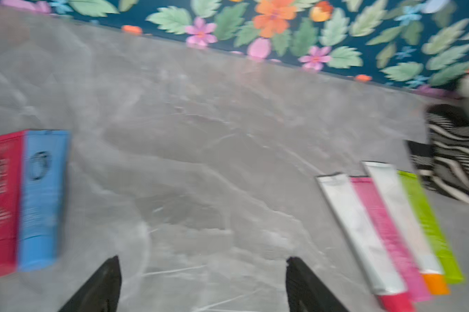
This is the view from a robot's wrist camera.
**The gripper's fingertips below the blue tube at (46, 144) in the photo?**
yes

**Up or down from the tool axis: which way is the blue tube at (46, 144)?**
down

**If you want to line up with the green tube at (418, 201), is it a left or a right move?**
right

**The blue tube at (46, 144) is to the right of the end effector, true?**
no

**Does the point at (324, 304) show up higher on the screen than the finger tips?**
no

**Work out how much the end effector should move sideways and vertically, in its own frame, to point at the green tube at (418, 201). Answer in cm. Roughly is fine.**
right: 31cm; down: 15cm

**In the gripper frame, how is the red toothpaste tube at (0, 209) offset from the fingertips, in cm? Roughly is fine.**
left: 20cm; down: 7cm; forward: 11cm

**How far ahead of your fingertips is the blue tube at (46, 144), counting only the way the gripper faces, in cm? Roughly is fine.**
~18cm

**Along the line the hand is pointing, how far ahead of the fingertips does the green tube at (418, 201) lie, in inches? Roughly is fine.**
~8in

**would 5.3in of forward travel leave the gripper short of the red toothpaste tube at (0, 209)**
no

